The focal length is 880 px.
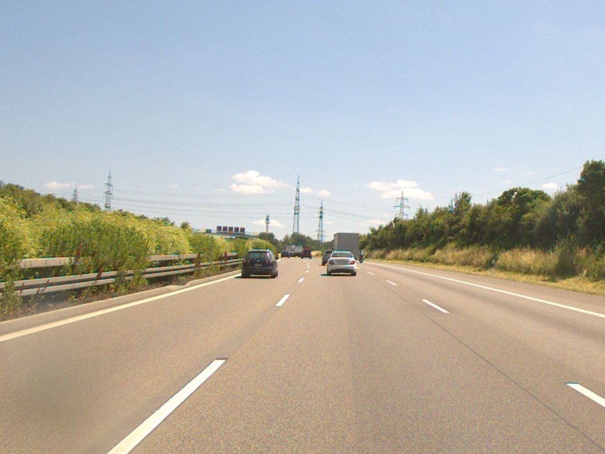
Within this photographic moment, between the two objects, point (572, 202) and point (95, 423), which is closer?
point (95, 423)

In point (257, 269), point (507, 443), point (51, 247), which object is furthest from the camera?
point (257, 269)

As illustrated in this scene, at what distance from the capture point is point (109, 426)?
7.70 meters

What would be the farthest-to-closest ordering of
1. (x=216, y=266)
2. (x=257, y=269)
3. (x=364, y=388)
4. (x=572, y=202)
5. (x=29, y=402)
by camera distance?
(x=572, y=202) → (x=216, y=266) → (x=257, y=269) → (x=364, y=388) → (x=29, y=402)

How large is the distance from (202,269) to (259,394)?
33142mm

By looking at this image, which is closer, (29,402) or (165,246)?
(29,402)

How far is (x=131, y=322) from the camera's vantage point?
60.3ft

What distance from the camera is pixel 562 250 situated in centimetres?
5597

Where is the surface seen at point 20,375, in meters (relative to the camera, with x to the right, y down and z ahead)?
(-3.37, 1.70, 10.88)

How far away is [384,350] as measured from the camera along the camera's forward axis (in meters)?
13.7

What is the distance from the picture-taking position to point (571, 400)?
889cm

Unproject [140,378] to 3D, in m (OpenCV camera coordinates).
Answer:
(-1.90, 1.71, 10.55)

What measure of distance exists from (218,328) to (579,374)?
821cm

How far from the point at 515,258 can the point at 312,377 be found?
2229 inches

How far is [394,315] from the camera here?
2091 centimetres

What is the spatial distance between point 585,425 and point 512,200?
70.3 m

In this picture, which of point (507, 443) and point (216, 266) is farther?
point (216, 266)

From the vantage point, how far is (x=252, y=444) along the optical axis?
7.02 m

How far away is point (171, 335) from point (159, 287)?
15304 millimetres

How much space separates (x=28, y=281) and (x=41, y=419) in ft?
41.1

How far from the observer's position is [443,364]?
1190cm

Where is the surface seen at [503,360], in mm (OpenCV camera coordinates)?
(2864, 1821, 12334)

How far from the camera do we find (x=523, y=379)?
1053 cm
